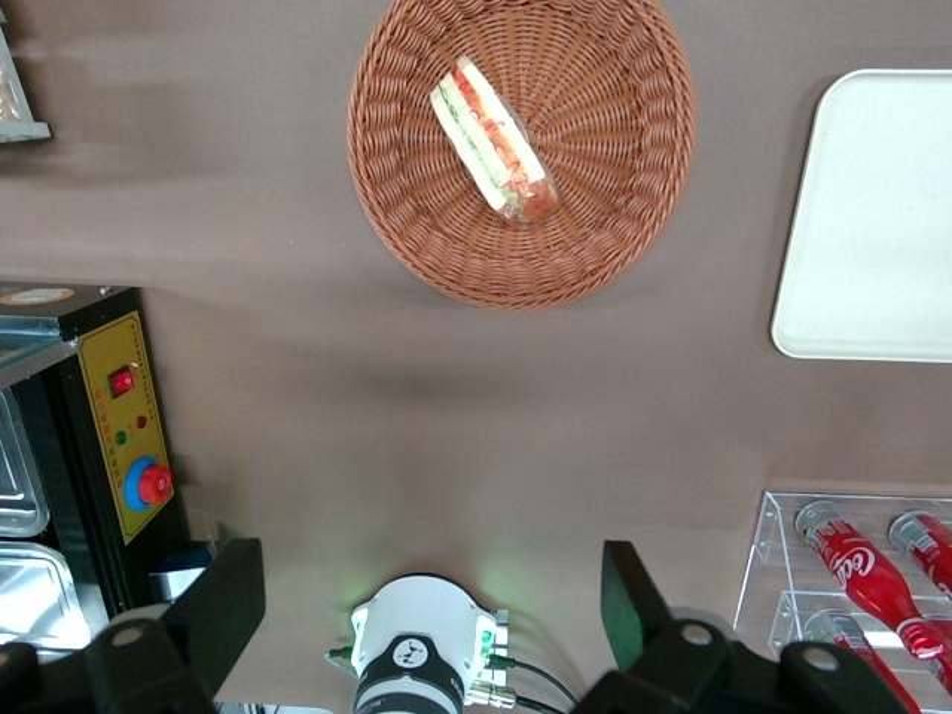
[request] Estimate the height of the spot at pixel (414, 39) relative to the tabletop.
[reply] It's 3.1 centimetres up.
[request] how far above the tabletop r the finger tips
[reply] The drop is 44.8 centimetres.
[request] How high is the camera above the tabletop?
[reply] It's 57.9 centimetres up.
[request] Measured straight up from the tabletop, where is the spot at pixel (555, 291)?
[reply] It's 5.2 centimetres up.
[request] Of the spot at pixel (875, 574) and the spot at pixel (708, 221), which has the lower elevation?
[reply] The spot at pixel (708, 221) is lower.
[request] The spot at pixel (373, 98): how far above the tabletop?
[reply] Its height is 4.6 centimetres.
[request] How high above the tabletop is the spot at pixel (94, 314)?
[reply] It's 7.9 centimetres up.
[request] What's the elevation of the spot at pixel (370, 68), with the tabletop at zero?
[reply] It's 5.7 centimetres up.
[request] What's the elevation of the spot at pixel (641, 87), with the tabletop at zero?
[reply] It's 2.1 centimetres up.
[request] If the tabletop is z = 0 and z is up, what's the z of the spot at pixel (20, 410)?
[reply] Its height is 13.7 centimetres.
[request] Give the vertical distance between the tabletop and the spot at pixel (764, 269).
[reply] It's 0.0 centimetres up.
